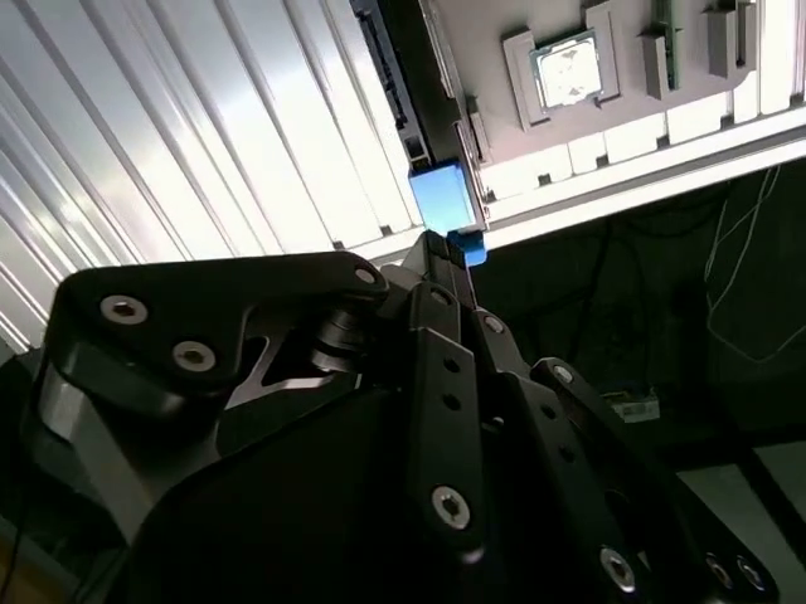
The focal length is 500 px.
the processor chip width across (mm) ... 36
